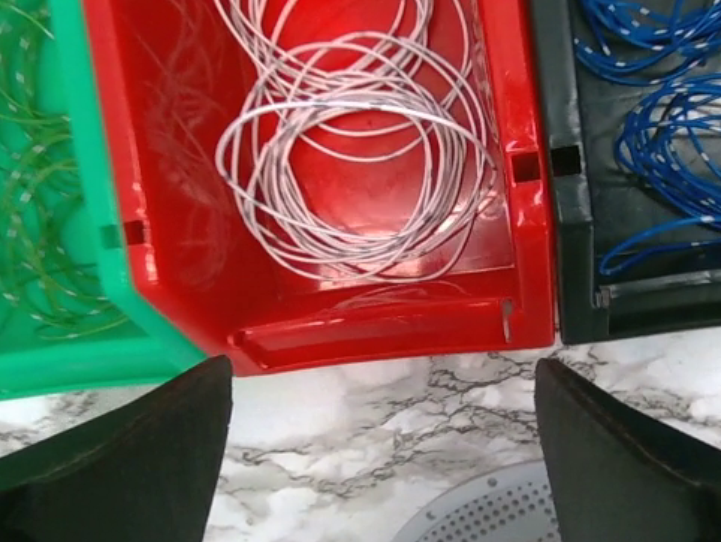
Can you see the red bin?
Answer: yes
